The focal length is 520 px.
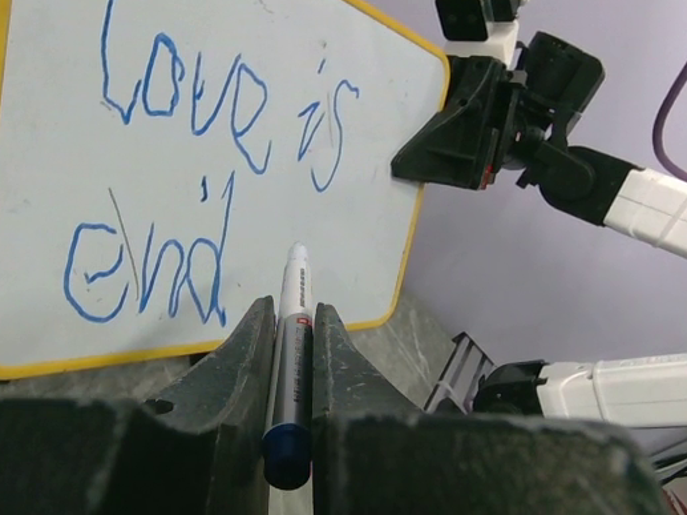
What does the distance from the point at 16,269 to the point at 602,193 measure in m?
0.428

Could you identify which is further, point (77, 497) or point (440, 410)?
point (440, 410)

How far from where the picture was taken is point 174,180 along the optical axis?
247mm

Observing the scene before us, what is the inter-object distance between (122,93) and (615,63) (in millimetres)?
656

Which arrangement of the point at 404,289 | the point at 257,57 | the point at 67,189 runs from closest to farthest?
1. the point at 67,189
2. the point at 257,57
3. the point at 404,289

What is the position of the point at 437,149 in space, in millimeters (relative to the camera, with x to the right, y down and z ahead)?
(71, -81, 393)

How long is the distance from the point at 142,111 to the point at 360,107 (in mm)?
149

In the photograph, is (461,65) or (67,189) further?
(461,65)

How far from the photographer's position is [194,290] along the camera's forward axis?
0.272 m

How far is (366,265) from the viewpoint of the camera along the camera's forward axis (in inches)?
15.03

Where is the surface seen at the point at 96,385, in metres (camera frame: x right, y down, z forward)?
(-0.180, 0.093, 0.370)

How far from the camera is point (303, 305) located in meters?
0.153

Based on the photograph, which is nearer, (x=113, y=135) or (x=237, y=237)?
(x=113, y=135)

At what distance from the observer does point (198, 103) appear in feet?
0.805

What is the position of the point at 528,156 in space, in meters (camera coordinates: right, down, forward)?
(0.163, -0.090, 0.466)

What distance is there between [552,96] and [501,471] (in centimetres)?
47.3

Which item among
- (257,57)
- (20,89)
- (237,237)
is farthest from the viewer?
(237,237)

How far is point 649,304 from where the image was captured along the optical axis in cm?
72.9

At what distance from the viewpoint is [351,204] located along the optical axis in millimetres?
350

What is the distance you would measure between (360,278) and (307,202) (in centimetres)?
8.6

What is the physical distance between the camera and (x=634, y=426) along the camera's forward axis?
0.462 metres

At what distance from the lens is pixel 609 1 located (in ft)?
2.146

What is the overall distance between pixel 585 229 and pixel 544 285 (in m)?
0.100
